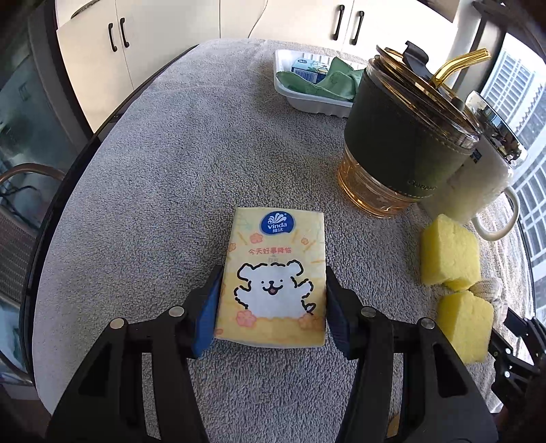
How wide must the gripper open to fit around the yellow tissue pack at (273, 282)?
~5.1 centimetres.
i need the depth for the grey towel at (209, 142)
~17.8 centimetres.
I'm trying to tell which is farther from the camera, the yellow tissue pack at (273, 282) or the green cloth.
The green cloth.
